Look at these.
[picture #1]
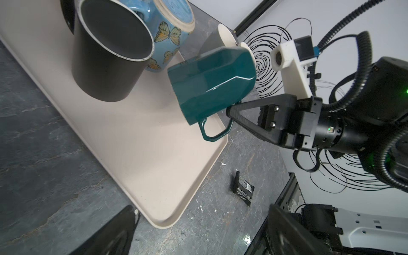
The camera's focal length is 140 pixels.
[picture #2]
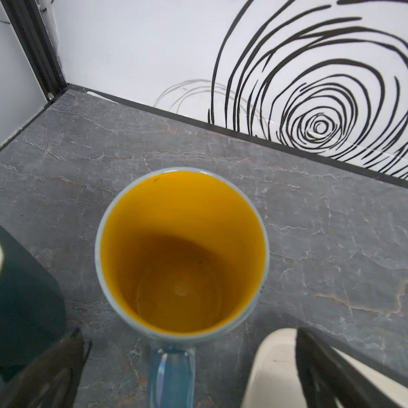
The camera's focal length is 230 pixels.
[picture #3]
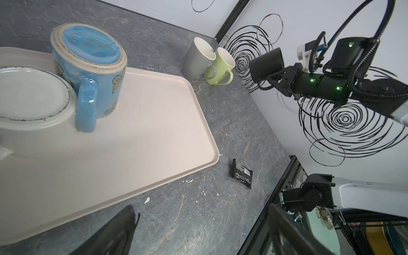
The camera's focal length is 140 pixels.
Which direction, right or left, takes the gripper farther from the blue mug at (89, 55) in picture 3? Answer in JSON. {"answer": "right"}
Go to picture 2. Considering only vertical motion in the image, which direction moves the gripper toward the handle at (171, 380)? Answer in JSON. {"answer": "down"}
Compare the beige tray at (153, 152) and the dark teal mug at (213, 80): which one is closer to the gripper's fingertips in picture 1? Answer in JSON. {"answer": "dark teal mug"}
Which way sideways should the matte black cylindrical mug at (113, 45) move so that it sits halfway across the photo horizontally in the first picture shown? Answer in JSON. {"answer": "right"}
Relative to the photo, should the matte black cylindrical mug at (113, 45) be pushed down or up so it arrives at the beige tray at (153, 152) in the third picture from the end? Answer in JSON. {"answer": "down"}
